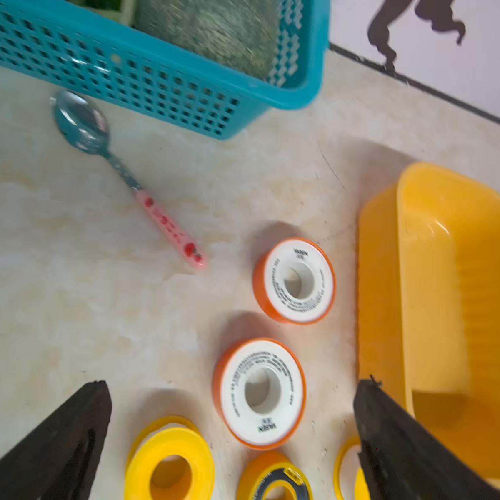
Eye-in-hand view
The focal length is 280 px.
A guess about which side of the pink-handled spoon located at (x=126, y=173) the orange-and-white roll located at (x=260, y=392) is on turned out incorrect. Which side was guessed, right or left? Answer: left
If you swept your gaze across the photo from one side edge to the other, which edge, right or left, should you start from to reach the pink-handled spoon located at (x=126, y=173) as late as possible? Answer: right
